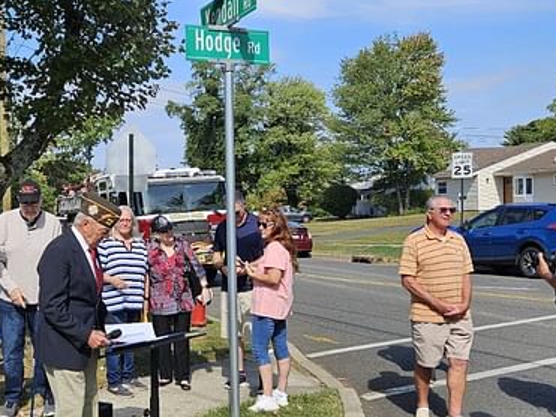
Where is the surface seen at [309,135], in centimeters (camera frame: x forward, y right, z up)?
(6285, 237, 558)

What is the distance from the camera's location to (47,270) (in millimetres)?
4495

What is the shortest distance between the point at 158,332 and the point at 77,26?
4300 mm

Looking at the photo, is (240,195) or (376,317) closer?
(240,195)

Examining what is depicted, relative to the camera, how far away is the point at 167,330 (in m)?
7.75

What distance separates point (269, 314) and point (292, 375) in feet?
6.64

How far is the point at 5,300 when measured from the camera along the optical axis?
6.42m

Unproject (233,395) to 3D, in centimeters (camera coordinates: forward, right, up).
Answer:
(579, -32, -136)

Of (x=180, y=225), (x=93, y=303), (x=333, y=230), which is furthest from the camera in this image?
(x=333, y=230)

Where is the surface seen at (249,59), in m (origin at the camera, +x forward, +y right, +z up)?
(5.82, -0.21, 1.07)

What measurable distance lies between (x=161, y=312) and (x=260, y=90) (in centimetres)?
5678

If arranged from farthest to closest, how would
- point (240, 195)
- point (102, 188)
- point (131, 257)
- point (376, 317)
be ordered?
point (102, 188)
point (376, 317)
point (240, 195)
point (131, 257)

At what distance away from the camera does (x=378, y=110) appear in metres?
63.0

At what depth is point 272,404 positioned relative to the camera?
6731 millimetres

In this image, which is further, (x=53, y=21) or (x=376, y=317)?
(x=376, y=317)

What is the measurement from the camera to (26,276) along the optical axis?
6398 millimetres

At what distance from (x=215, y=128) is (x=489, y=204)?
21242mm

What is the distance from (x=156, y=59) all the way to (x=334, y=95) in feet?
185

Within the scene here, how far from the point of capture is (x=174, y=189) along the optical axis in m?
20.0

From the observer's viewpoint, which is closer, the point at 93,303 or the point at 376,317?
the point at 93,303

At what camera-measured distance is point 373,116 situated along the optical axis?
2467 inches

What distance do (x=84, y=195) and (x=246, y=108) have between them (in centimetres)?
5862

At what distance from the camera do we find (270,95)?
6344cm
